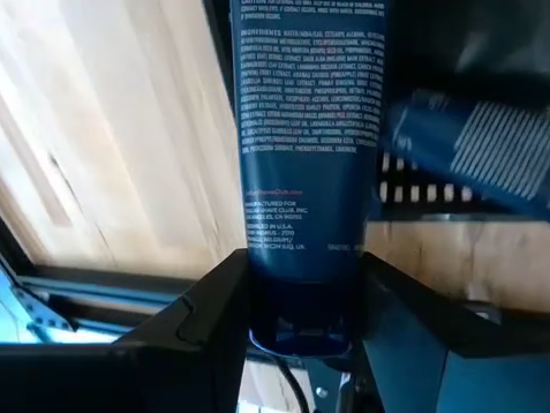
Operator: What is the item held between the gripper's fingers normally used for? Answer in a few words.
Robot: Holding a shaving or skincare product
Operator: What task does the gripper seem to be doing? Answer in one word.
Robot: Grasping
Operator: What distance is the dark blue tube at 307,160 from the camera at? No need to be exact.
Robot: Approx. 85 millimeters
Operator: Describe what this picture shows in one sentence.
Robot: A black gripper holds a dark blue tube with pale printed text above a light wooden surface, with another blue printed item lying near a black perforated object.
